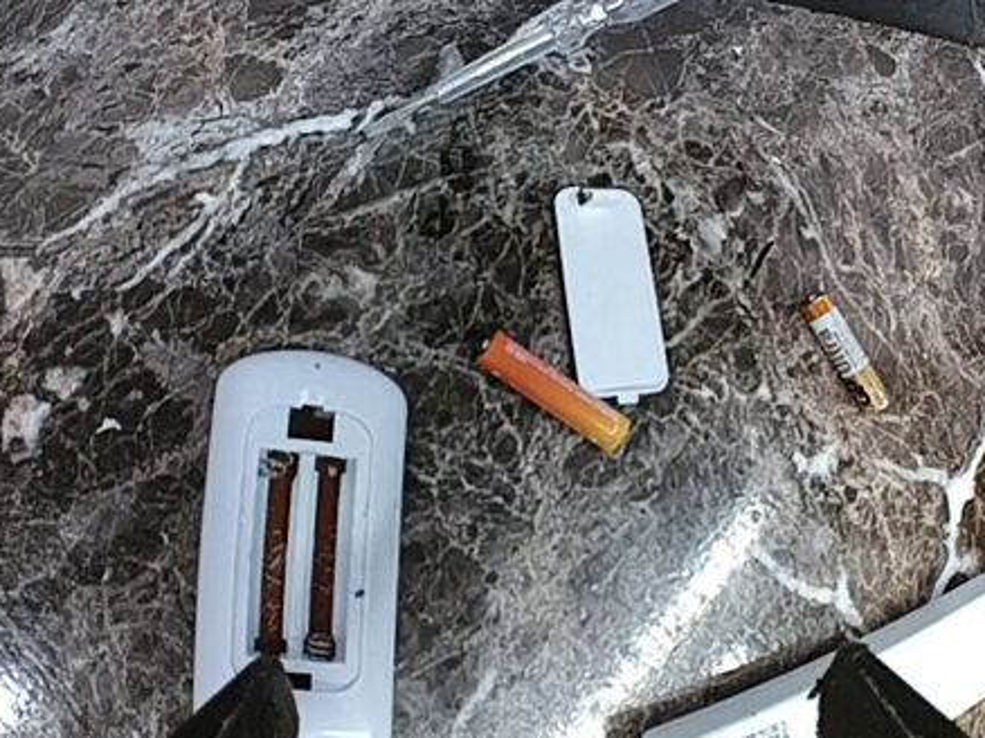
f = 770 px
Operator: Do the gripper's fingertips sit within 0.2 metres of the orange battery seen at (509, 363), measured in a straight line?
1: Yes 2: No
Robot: 1
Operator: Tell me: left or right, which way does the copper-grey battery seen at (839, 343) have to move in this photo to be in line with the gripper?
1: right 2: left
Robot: 2
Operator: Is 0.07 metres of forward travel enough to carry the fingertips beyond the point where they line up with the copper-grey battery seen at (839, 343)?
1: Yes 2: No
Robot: 2
